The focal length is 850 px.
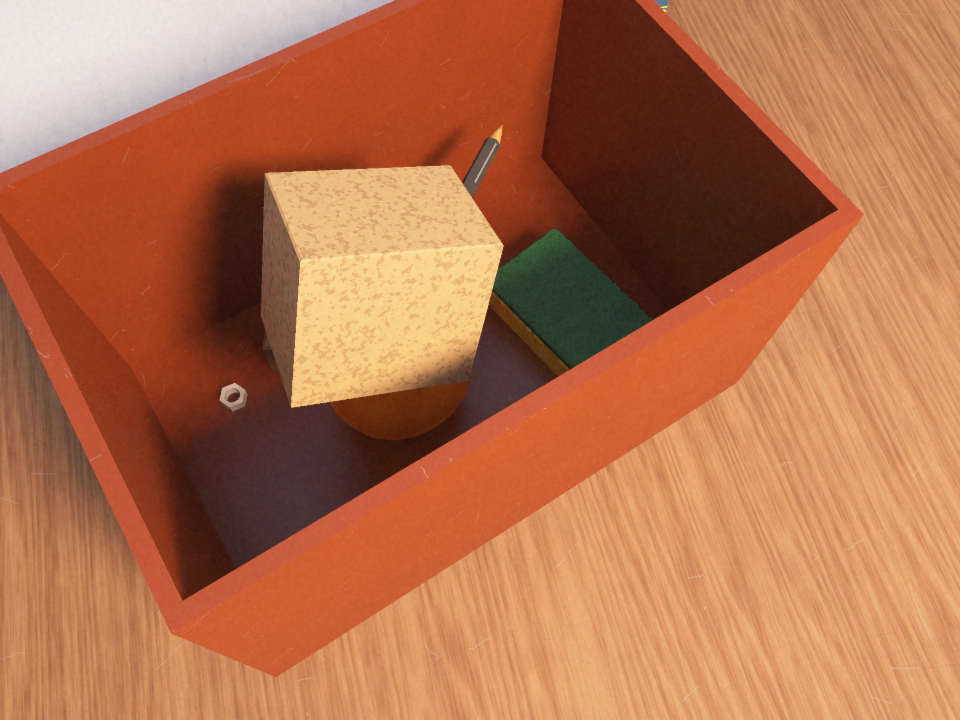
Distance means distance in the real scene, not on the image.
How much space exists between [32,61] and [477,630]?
0.48 metres

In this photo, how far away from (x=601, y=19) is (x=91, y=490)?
14.30 inches

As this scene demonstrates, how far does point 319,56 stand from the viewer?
1.236ft

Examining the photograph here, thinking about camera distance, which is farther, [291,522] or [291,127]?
[291,522]

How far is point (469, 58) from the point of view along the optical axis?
436 millimetres

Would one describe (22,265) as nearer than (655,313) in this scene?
Yes

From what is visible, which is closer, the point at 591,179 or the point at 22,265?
the point at 22,265

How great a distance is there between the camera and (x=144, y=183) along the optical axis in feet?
1.24

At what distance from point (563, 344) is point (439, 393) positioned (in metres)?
0.09

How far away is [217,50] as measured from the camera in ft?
1.91

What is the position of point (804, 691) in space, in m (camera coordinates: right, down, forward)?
(0.163, 0.166, 0.425)

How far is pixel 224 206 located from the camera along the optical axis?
42.1 centimetres

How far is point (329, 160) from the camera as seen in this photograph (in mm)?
438

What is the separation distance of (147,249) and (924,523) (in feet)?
1.42

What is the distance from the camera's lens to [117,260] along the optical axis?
16.07 inches

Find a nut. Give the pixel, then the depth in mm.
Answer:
[229,391], 479 mm

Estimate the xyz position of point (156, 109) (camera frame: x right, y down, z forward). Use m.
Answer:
(-0.136, -0.105, 0.356)

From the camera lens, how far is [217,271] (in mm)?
459
